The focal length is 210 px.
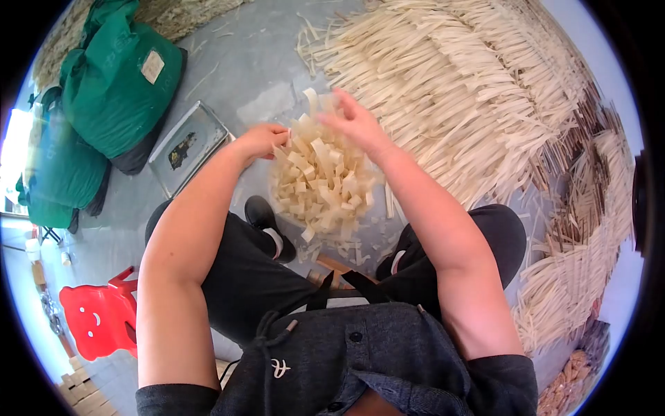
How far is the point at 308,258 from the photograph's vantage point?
710 mm

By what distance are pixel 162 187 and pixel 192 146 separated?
0.193 metres

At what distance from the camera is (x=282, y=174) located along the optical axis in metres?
0.398

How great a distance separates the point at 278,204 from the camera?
1.243ft

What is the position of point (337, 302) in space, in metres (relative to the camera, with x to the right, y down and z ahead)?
(0.020, 0.166, 0.333)

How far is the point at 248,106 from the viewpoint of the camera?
75.7cm

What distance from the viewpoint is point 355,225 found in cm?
34.9

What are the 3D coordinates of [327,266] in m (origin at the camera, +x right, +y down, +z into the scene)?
(0.007, 0.210, 0.701)

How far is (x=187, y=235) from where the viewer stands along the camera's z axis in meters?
0.204

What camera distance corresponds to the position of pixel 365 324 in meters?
0.211

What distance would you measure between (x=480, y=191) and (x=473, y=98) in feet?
1.154

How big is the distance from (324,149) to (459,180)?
1.970 ft

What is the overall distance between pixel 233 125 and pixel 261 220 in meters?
0.428

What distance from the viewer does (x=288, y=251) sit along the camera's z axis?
2.218 feet

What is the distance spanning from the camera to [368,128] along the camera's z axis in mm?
305

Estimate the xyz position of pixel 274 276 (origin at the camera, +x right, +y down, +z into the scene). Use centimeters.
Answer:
(-8.9, 12.6, 35.0)
